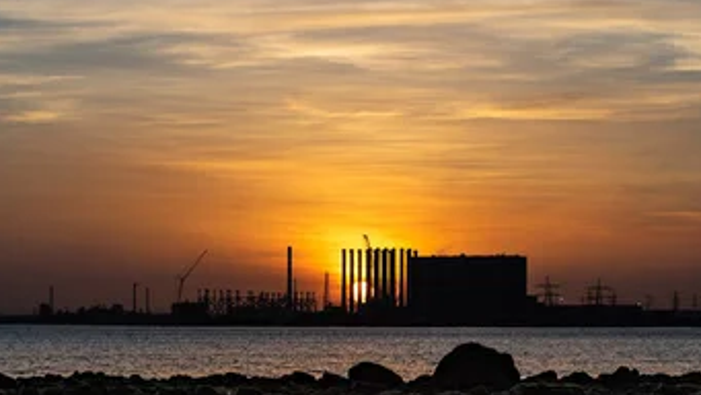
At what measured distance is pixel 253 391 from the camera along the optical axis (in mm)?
27094

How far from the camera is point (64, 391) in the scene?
28169 millimetres

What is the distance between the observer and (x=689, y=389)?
28.1 m

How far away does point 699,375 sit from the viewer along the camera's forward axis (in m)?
34.3
